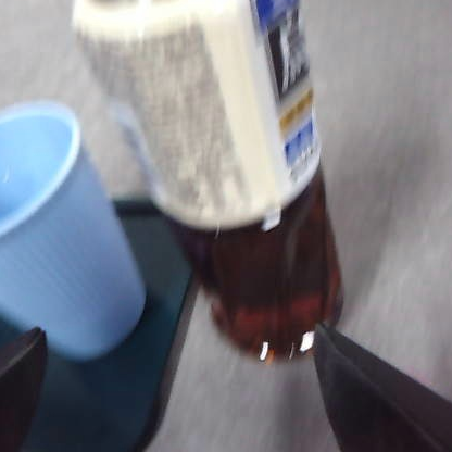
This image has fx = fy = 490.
Where's the cup at 2,199 relative to the claw, left or right? From what I can see, left.
From the tips of the fingers, how far is it to the bottle? 7.0 cm, roughly.
Estimate depth: the cup at 2,199. I'd estimate 25.1 cm.
